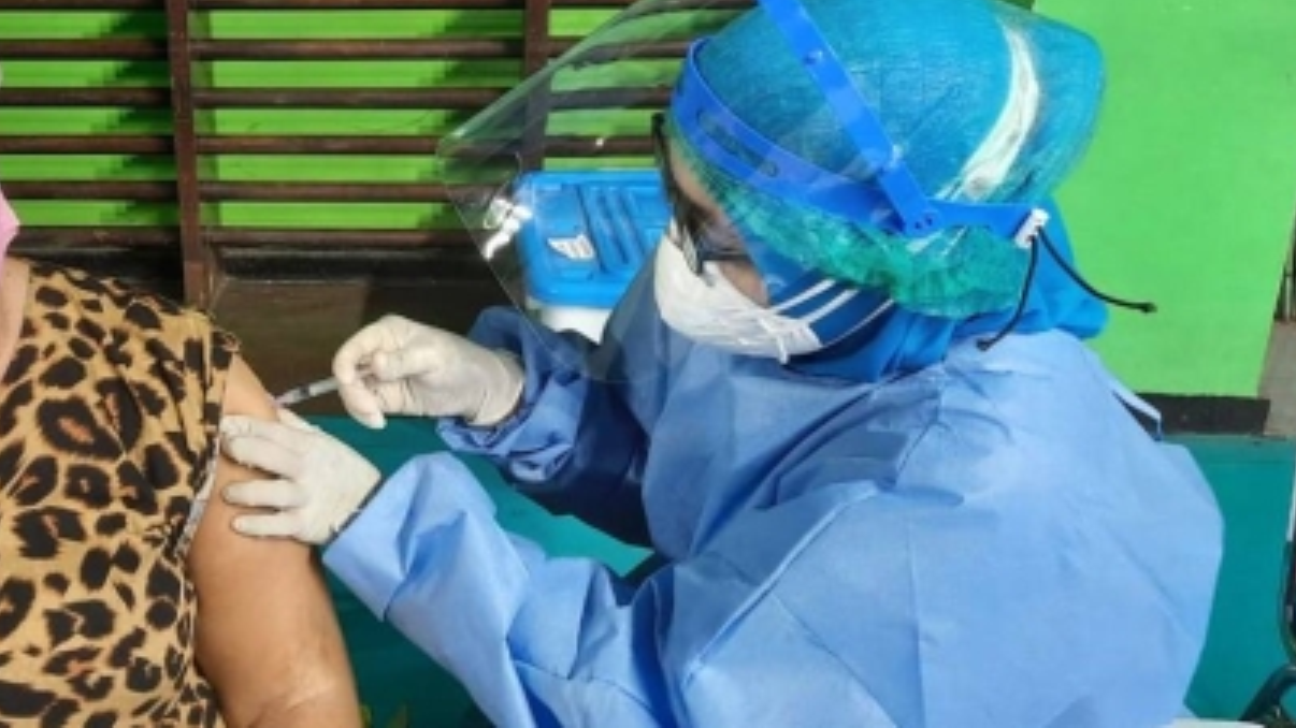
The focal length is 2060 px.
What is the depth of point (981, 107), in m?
1.063
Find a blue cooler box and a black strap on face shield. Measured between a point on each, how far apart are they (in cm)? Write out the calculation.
Blue cooler box: at (588, 243), depth ≈ 151.9 cm
Black strap on face shield: at (1071, 275), depth ≈ 114.8 cm
Gap in the image plane ≈ 23.3 cm
Depth gap = 151.9 - 114.8 = 37.1 cm
Total distance = √(gap in the image plane² + depth gap²) = √(23.3² + 37.1²) = 43.8 cm
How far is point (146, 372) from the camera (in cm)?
113.1
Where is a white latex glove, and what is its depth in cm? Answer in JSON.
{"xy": [423, 375], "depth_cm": 134.6}
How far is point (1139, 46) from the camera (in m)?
1.939
